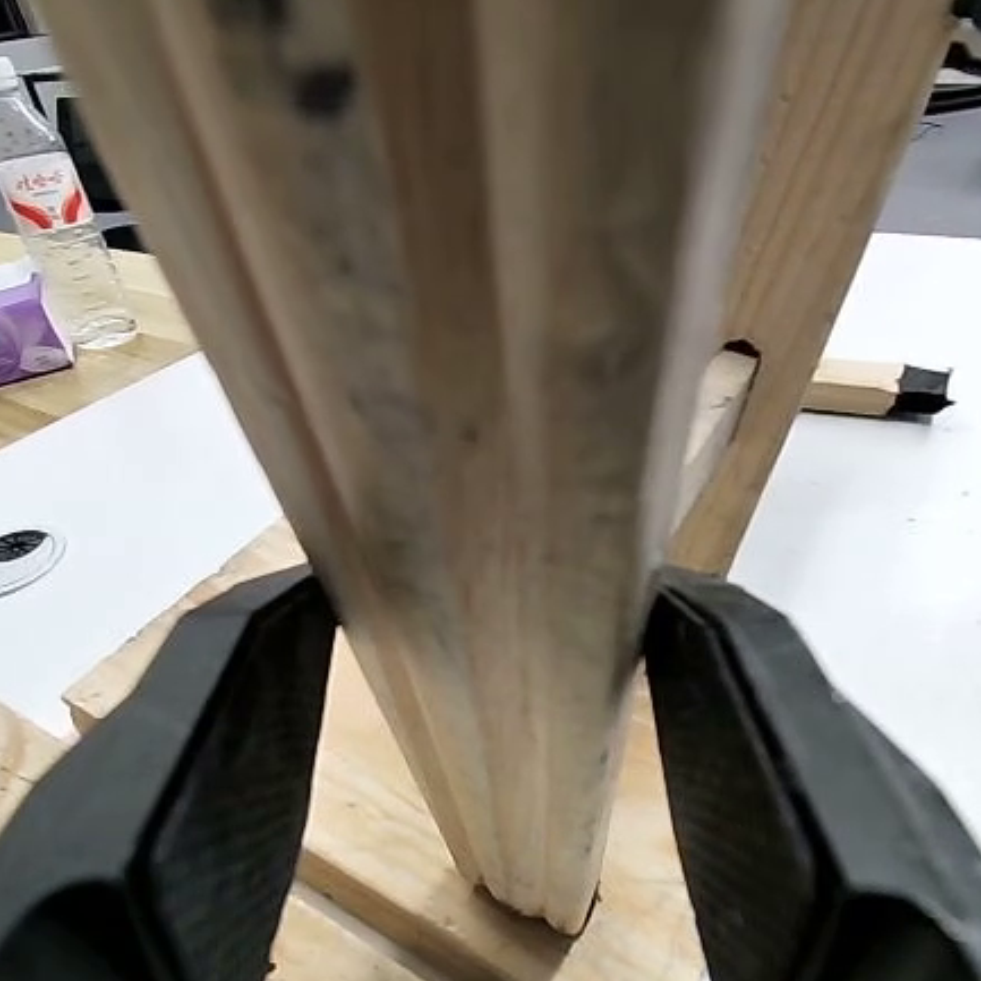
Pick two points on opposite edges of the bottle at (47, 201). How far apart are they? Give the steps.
True size ≈ 5.5 cm
Edge pixels: (14, 216), (80, 187)
Apparent size = sqrt((80 - 14)^2 + (216 - 187)^2) = 72 px
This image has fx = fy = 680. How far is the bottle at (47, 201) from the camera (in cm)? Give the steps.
Depth = focal length * true size / apparent size = 680 * 5.5 / 72 = 51.9 cm
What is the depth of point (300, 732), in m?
0.081
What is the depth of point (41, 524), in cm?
34.9
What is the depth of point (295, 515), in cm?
7.4
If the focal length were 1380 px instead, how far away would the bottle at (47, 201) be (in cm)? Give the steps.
Depth = focal length * true size / apparent size = 1380 * 5.5 / 72 = 105.4 cm
